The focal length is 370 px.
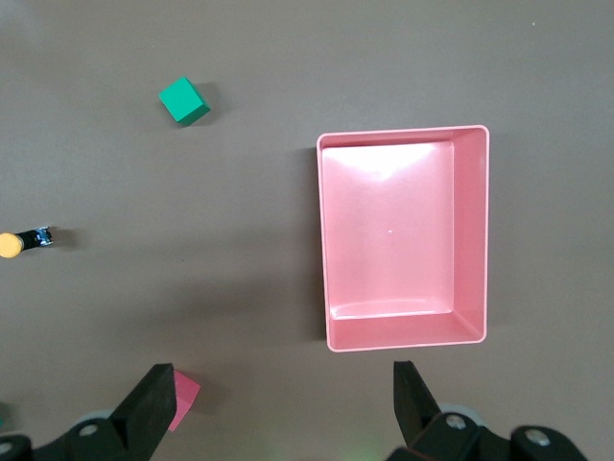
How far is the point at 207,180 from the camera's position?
0.613 meters

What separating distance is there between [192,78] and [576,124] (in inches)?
24.70

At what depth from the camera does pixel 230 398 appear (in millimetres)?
678

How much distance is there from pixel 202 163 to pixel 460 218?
1.414 ft

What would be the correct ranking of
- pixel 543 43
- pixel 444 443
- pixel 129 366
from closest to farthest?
pixel 444 443 → pixel 543 43 → pixel 129 366

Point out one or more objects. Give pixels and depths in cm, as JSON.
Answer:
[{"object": "button", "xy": [18, 242], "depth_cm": 52.6}, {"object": "pink bin", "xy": [469, 230], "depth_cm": 57.8}]

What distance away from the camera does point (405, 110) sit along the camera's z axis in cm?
59.8

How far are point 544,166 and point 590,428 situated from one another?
19.85 inches

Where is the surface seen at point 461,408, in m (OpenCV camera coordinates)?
(0.284, 0.328, 0.685)

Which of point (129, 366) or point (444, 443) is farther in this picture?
point (129, 366)

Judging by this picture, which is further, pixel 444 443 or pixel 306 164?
pixel 306 164

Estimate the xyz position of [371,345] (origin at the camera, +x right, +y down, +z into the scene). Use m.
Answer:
(0.096, 0.174, 0.570)

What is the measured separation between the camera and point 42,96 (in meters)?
0.589

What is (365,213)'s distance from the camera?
2.048 feet

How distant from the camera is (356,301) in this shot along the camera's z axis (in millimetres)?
651

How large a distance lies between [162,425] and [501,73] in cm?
66.5

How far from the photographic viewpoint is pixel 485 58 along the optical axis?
58.5 centimetres

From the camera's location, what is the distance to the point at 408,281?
0.645 metres
